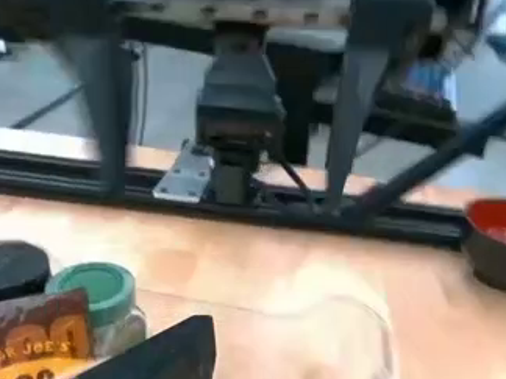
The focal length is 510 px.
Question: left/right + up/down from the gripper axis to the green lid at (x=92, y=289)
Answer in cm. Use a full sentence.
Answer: To line the gripper up with the green lid at (x=92, y=289) in its own frame, it should move 13.9 centimetres left and 6.3 centimetres down.

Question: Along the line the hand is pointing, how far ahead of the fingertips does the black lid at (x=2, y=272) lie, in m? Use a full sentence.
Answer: The remaining forward travel before the fingers are even with the black lid at (x=2, y=272) is 0.145 metres.

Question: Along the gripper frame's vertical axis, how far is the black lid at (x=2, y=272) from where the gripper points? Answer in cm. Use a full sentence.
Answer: For the arm to point straight at the black lid at (x=2, y=272), its up/down shift in the gripper frame is 5.0 centimetres down.

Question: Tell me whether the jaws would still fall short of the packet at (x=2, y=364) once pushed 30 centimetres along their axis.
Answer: no

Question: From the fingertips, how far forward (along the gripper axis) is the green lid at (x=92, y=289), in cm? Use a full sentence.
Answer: The fingertips would draw even with the green lid at (x=92, y=289) after a forward move of 15.0 centimetres.

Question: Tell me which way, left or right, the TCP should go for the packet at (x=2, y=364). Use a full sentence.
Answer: To reach the packet at (x=2, y=364), the hand has to go left.

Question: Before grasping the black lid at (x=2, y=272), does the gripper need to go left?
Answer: yes

